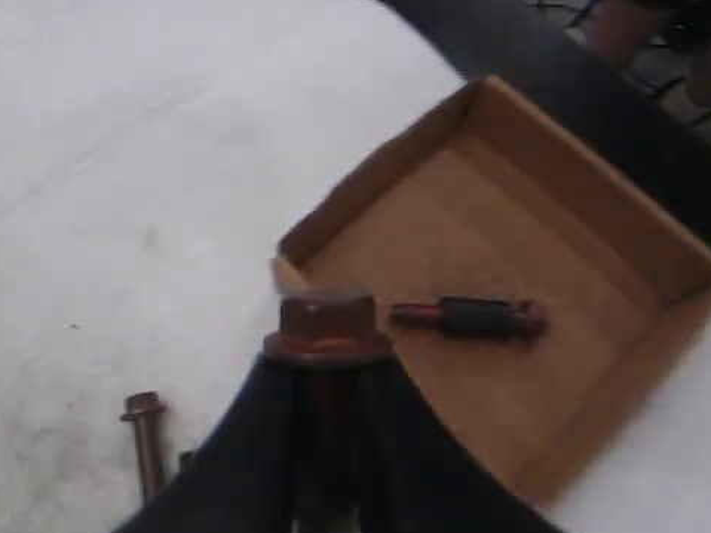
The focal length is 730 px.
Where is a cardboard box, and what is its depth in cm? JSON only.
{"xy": [484, 201], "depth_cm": 39.2}
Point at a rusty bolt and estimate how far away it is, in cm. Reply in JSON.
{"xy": [144, 409], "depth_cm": 32.0}
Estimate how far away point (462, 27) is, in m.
0.444
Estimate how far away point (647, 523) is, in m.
0.336
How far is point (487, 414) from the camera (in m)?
0.347
